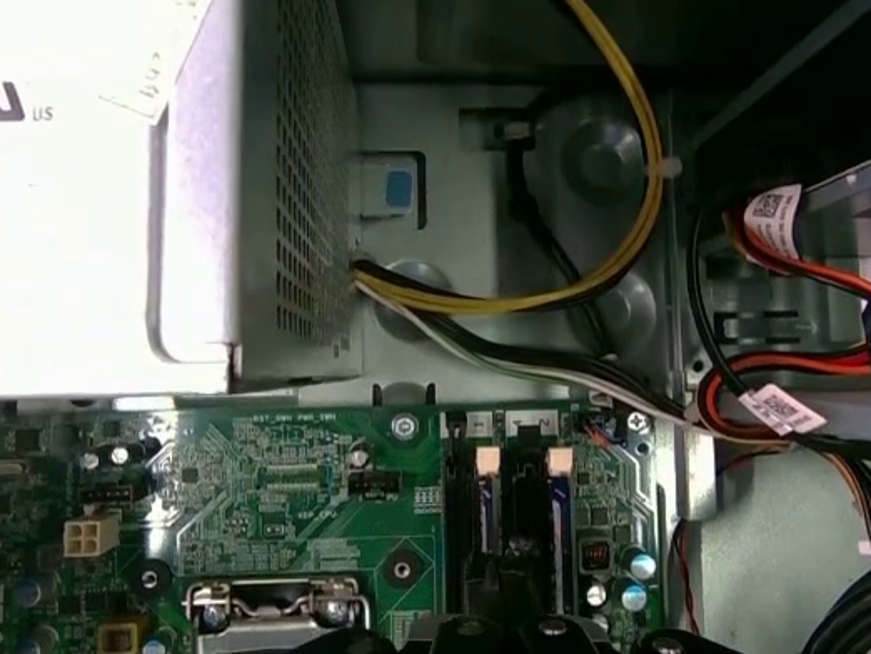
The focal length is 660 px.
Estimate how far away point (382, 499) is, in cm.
20.3
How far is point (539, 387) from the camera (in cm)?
21.5
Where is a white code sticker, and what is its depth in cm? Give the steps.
Location: (771, 211)
Edge pixels: (772, 247), (773, 188)
Size in pixels = √((773 - 772)² + (247 - 188)²) = 59 px
True size ≈ 1.4 cm
Depth = focal length × true size / size in pixels = 660 × 1.4 / 59 = 15.7 cm
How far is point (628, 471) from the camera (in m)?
0.208
